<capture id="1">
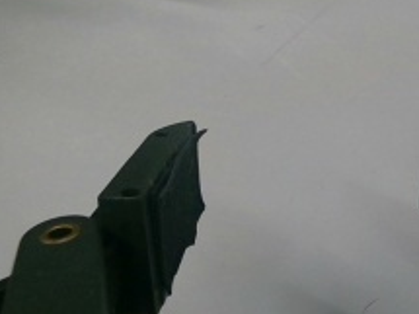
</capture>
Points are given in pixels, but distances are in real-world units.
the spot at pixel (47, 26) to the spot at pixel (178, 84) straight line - 149 millimetres.
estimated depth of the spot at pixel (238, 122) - 203 millimetres.
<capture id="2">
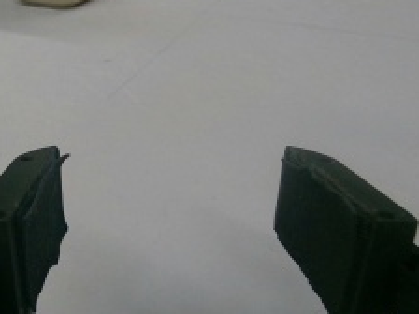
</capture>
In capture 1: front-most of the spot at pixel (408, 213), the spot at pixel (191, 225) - The spot at pixel (191, 225).
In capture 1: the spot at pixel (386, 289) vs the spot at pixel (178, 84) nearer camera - The spot at pixel (386, 289).
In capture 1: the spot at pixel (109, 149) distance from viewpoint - 210 millimetres.
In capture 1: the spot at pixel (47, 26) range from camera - 331 millimetres.
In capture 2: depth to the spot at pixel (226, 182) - 183 millimetres.
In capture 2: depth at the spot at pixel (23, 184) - 77 millimetres.
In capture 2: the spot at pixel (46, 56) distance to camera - 271 millimetres.
